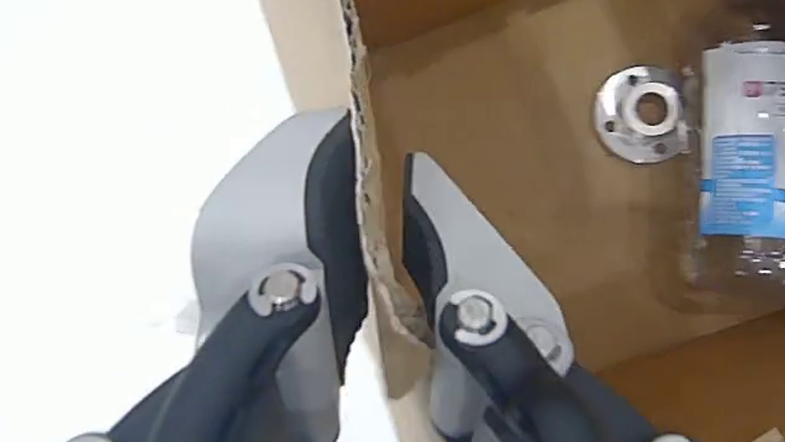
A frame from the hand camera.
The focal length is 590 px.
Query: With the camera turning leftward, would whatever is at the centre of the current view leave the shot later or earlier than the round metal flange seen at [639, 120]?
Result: Later
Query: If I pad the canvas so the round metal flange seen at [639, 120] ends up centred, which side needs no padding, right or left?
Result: Left
